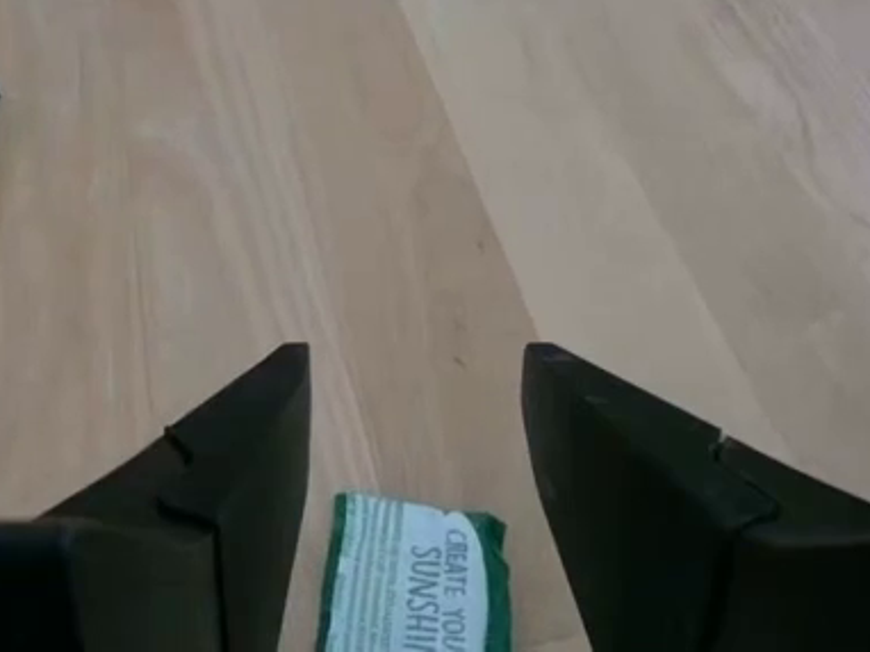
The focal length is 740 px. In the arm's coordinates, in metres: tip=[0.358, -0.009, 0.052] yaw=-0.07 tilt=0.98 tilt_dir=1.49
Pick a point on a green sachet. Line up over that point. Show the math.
Green sachet: at (413, 573)
Where the gripper would land: (390, 494)
Offset right in the picture ~ 0.004 m
Offset up in the picture ~ -0.016 m
Picture right, in the arm's axes = (cos(yaw), sin(yaw)) = (cos(-0.07), sin(-0.07)) = (0.998, -0.070)
Picture up, in the arm's axes = (-sin(yaw), cos(yaw)) = (0.070, 0.998)
Move = offset right * picture right + offset up * picture up = 0.004 * (0.998, -0.070) + (-0.016) * (0.070, 0.998) = (0.003, -0.016) m
New position = tip + move = (0.358, -0.009) + (0.003, -0.016) = (0.361, -0.025) m
Distance to move = sqrt(0.003**2 + (-0.016)**2) = 0.016 m
Lined up before the move (within 0.02 m)? 0.016 < 0.02, so yes
